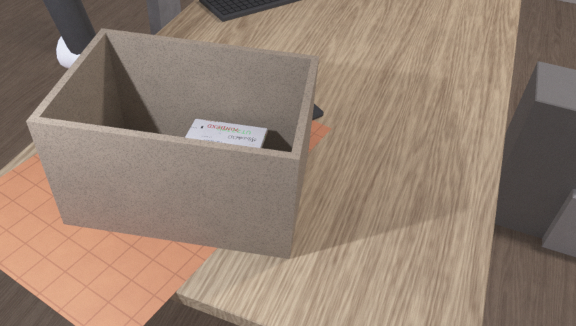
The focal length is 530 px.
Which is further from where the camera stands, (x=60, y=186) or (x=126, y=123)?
(x=126, y=123)

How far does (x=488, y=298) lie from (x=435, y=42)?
100.0 centimetres

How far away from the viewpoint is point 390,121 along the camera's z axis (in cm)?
112.8

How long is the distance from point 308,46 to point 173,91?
47.1 cm

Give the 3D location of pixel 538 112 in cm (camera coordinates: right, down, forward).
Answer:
(83.3, -16.8, 176.3)

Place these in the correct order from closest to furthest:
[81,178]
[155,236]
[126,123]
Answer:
[81,178] → [155,236] → [126,123]

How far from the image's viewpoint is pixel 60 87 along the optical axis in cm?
78.8

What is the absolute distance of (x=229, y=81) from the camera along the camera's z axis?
93.8 cm

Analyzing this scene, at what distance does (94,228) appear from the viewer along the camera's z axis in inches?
34.47

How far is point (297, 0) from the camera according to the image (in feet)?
4.915

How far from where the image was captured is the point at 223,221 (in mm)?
815

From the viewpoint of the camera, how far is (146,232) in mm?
862

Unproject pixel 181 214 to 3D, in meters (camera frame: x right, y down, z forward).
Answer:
(-0.164, 0.080, 0.818)

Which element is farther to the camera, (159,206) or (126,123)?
(126,123)

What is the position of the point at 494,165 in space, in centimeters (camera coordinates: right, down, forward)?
(40.7, 0.5, 104.7)

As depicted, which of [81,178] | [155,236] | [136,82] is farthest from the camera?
[136,82]

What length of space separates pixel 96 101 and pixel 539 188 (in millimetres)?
1647

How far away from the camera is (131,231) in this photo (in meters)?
0.866

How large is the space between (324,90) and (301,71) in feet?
0.985

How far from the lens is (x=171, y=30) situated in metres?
1.350

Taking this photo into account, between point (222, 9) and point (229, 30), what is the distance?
3.29 inches

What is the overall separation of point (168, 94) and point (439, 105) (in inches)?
23.38
